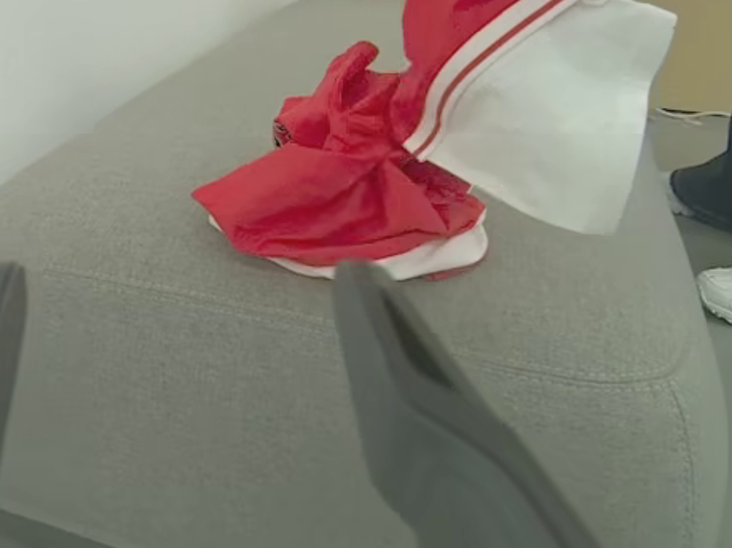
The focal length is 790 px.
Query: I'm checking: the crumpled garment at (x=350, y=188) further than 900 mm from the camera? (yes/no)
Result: No
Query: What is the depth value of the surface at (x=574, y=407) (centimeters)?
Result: Close to 45 cm.
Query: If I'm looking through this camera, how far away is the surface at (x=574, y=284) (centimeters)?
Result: Roughly 49 cm.
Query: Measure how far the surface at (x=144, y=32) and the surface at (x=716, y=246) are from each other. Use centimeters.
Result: approx 82 cm
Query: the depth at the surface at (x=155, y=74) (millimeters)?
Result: It's about 953 mm away.
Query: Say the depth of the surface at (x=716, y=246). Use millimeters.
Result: 1165 mm, roughly.
